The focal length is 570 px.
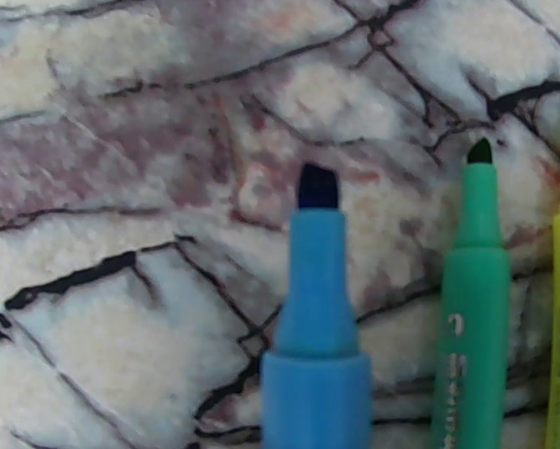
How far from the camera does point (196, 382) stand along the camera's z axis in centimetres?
11.9

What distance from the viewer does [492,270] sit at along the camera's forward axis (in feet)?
0.359

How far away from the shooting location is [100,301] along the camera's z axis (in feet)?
0.404

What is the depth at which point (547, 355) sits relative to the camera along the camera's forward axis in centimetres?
11.8

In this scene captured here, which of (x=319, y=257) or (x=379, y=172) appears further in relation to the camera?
(x=379, y=172)

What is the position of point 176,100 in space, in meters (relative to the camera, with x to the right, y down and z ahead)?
(-0.025, -0.030, 0.133)

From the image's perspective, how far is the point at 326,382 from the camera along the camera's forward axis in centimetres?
6.8

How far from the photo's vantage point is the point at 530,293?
0.398 ft

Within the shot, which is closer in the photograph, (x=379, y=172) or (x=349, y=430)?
(x=349, y=430)

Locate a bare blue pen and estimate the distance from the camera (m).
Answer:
[313, 344], 0.070 m

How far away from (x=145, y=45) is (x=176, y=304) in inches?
2.57

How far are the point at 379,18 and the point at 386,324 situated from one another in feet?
0.250

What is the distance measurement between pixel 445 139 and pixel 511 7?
4.7cm

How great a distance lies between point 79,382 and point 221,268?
43 mm

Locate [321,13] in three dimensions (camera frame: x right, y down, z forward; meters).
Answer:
(0.010, -0.054, 0.138)

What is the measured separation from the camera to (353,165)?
0.423 ft

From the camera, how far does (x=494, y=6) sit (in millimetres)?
138
